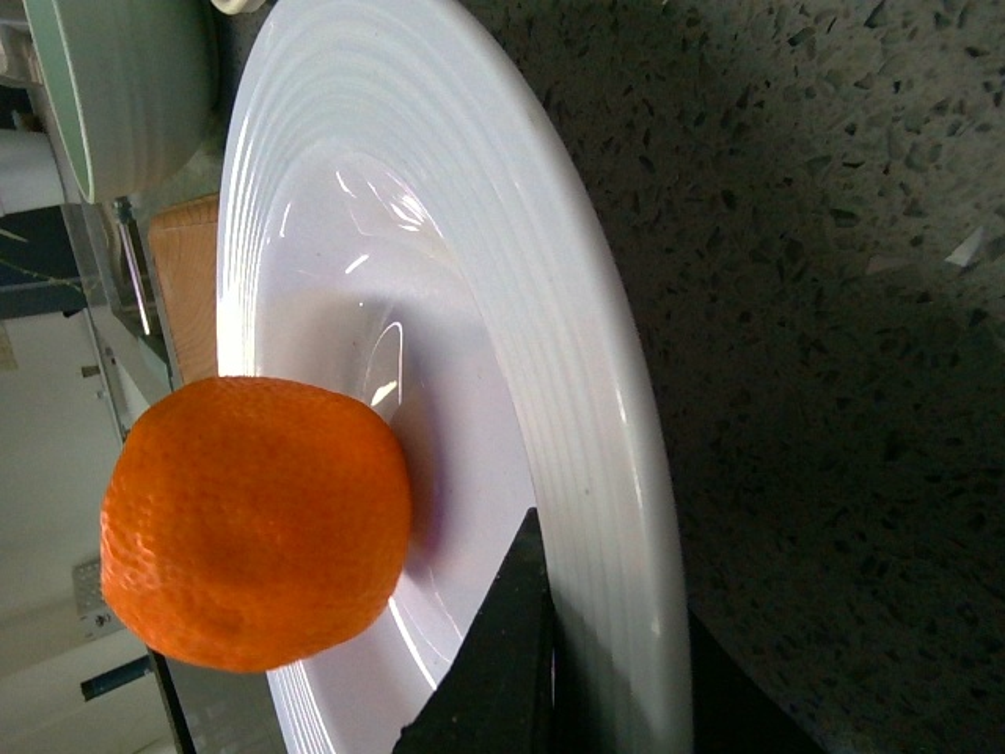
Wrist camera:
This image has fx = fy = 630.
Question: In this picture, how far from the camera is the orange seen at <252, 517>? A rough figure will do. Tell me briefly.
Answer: About 131mm from the camera.

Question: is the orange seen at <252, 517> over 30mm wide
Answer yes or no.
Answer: Yes.

